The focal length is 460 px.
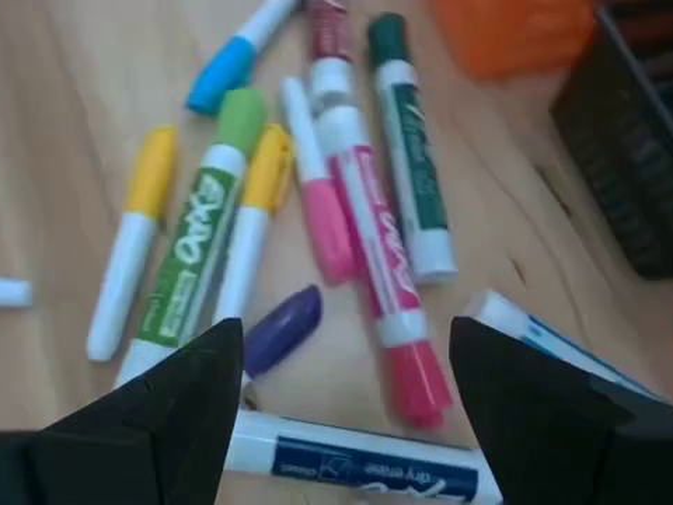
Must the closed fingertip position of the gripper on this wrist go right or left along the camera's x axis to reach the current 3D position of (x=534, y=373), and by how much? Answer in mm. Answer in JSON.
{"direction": "right", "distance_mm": 30}

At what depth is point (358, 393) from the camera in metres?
0.16

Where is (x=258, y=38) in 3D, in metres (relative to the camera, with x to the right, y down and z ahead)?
(-0.033, -0.091, 0.191)

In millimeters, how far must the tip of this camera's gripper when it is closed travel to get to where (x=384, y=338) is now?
52

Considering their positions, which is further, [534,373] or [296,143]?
[296,143]

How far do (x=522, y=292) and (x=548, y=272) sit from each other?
0.052 ft

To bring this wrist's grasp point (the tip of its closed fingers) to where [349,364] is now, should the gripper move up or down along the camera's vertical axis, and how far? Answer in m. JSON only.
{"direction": "down", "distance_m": 0.021}

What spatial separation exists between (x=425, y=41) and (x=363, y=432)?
17.8 cm

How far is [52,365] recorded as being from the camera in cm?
14.3

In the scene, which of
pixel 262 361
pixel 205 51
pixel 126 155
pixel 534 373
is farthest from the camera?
pixel 205 51

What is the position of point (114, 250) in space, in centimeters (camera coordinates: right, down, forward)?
(-7.7, -0.1, 15.3)

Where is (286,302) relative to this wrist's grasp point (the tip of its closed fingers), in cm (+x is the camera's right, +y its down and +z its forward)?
(-2.0, -0.2, 4.8)

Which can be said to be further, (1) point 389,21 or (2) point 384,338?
(1) point 389,21

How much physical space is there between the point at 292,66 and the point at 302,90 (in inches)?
0.81

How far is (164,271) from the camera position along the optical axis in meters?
0.14

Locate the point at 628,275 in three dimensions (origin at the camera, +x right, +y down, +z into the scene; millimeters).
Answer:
(122, 10, 199)

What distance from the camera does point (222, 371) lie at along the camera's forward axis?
86 mm

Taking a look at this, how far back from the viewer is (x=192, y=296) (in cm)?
14.5

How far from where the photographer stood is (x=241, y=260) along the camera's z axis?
0.16 m

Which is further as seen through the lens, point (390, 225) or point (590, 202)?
point (590, 202)

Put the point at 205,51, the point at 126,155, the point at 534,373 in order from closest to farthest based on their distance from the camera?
the point at 534,373 < the point at 126,155 < the point at 205,51

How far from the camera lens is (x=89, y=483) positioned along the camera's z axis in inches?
1.68

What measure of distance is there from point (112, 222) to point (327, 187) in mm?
81

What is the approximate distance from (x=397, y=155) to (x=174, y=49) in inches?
4.20

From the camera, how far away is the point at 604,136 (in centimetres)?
18.5

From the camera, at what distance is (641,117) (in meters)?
0.17

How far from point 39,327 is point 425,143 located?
0.510ft
